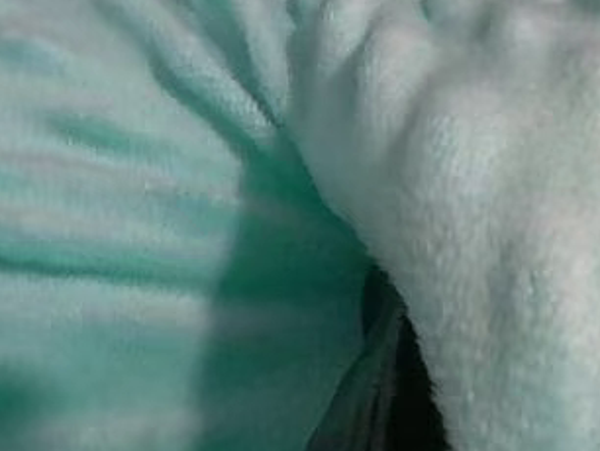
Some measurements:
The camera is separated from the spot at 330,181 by 3.7 inches.
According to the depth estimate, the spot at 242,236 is 4.3 inches from the camera.
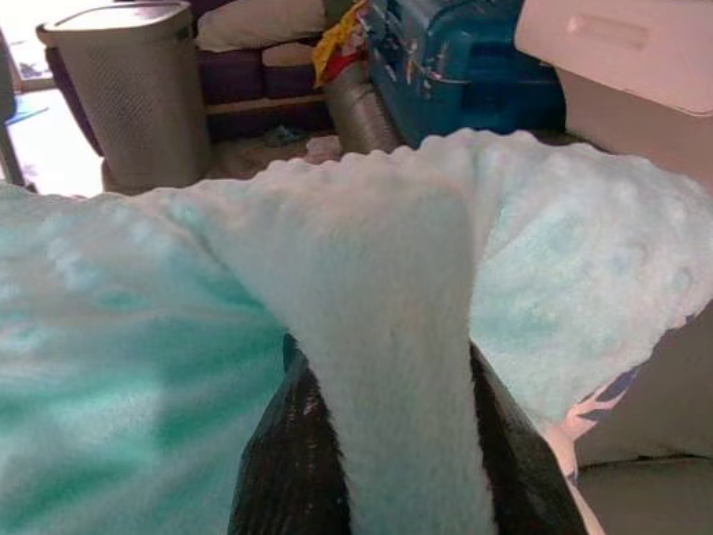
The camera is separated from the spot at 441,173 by 5.0 inches.
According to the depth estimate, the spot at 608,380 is 5.2 inches from the camera.
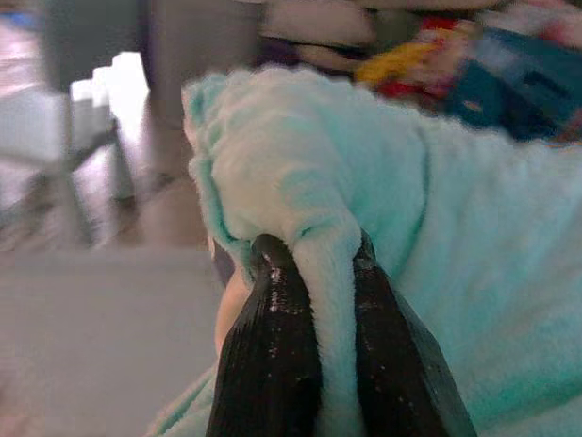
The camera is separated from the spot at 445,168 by 5.5 inches.
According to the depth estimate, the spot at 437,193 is 5.2 inches from the camera.
